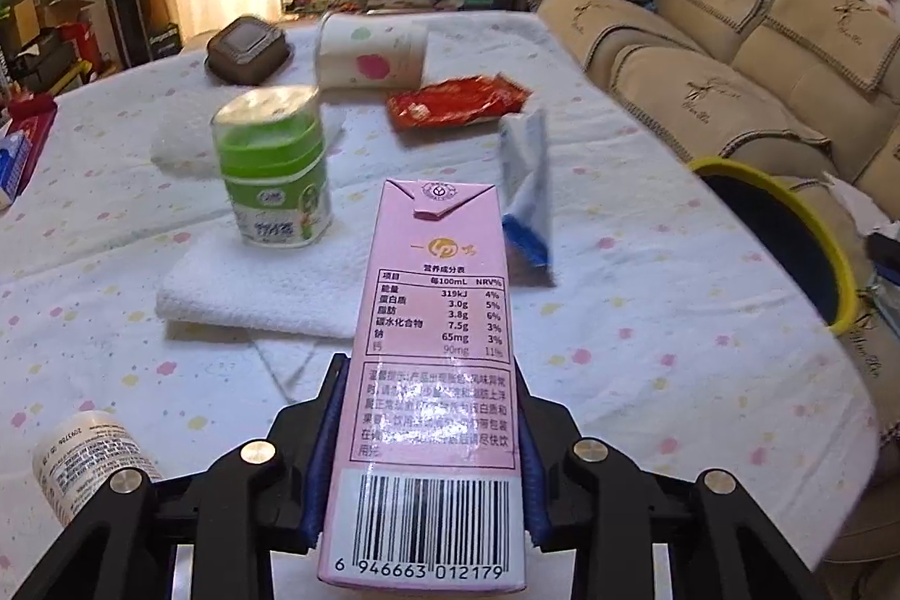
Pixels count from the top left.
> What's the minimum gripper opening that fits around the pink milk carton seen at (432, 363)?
~3.8 centimeters
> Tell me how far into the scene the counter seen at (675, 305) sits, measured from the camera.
~20.9 centimeters
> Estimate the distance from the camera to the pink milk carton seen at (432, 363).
~10.2 centimeters
